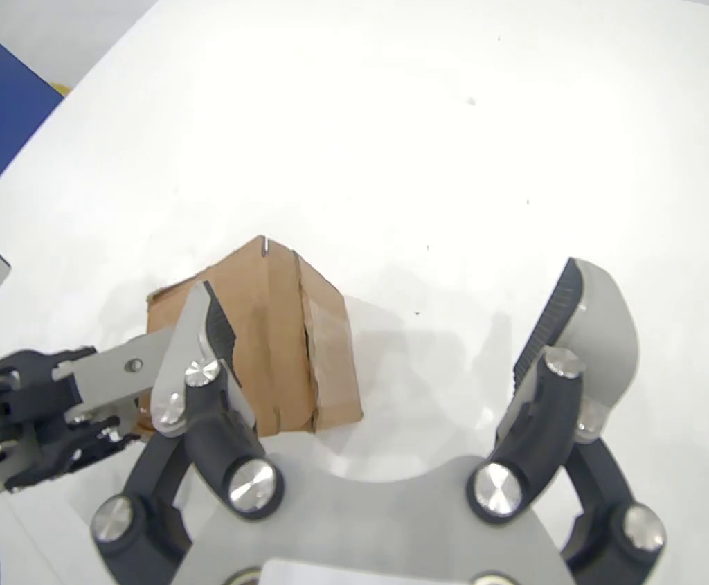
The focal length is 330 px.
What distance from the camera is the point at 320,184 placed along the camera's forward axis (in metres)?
0.270

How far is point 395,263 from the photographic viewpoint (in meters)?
0.232

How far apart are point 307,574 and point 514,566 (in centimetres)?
3.2

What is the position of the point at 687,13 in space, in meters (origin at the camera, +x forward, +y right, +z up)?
(0.232, 0.285, 0.237)

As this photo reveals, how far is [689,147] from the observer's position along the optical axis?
20.3cm

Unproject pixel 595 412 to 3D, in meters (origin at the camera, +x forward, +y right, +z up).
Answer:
(0.074, 0.055, -0.027)

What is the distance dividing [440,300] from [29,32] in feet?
12.039

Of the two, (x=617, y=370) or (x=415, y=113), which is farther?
(x=415, y=113)

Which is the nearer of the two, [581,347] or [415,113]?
[581,347]

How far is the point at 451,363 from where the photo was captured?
20.3 cm

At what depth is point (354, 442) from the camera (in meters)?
0.203

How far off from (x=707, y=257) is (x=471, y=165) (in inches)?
6.10

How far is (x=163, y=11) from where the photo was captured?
0.442 meters

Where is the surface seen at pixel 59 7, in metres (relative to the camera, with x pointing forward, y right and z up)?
(2.205, -2.204, 2.099)

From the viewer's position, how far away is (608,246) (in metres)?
0.199

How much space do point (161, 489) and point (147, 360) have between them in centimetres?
6.9

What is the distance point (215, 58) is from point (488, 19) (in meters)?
0.300

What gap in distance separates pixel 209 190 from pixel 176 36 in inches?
11.27

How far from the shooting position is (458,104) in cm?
26.2

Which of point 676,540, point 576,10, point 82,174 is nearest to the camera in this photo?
point 676,540

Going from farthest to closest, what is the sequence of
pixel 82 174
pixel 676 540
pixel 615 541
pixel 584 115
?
1. pixel 82 174
2. pixel 584 115
3. pixel 676 540
4. pixel 615 541

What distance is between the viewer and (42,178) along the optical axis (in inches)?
14.78

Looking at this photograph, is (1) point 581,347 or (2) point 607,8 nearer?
(1) point 581,347
